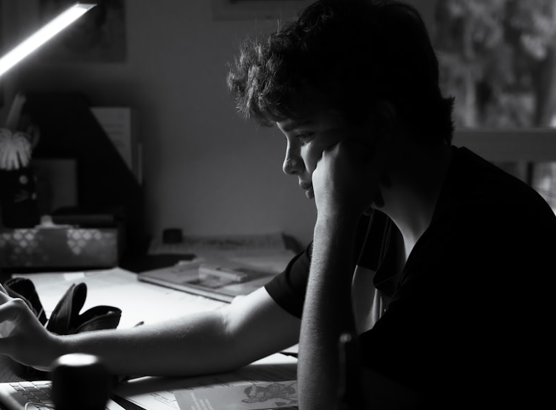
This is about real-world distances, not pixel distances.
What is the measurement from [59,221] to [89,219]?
8cm

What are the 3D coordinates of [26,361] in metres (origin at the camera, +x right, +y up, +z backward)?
(-0.39, -0.24, -1.24)

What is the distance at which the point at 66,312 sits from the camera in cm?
135

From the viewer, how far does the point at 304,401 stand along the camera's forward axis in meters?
1.02

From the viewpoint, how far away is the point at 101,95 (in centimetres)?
248

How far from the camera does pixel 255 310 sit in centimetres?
140

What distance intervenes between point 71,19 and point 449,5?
6.84 m

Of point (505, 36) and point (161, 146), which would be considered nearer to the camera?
point (161, 146)

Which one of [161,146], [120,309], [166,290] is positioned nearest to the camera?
[120,309]

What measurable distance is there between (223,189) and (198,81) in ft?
1.13

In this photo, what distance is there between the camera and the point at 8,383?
123cm

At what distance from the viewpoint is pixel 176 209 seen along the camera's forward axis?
2542 mm

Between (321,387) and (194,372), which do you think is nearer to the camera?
(321,387)

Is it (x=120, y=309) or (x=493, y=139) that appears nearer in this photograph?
(x=120, y=309)

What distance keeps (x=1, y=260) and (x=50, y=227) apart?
0.15m

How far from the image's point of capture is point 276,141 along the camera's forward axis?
253 cm

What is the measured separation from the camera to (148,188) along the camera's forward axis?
8.29ft

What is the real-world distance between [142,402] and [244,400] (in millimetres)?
151

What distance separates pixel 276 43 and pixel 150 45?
4.36 feet

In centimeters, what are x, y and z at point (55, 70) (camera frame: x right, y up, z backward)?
(-67, 41, -244)

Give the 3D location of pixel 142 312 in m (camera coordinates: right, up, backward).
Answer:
(-0.27, -0.22, -1.64)

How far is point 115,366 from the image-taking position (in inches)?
49.9

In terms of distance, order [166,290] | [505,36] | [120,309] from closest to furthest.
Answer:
[120,309], [166,290], [505,36]
